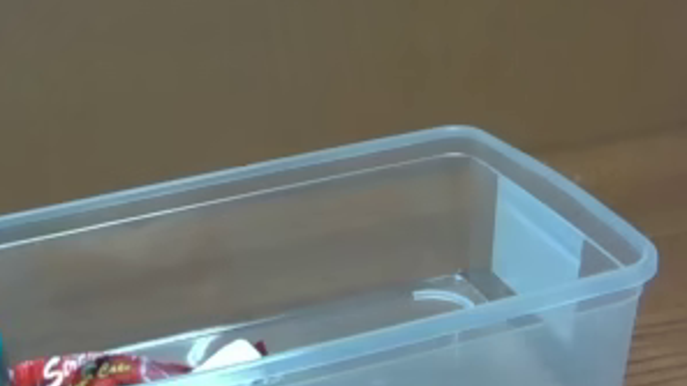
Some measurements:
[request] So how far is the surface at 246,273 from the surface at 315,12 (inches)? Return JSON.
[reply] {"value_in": 9.2}
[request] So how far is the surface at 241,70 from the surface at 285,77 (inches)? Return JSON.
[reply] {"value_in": 1.4}
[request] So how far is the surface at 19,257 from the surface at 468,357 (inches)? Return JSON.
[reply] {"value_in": 9.9}
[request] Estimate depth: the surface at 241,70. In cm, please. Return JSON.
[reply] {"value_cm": 58.6}
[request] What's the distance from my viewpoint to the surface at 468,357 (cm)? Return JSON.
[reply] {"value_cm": 29.9}
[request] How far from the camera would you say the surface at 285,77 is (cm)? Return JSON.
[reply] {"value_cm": 59.6}
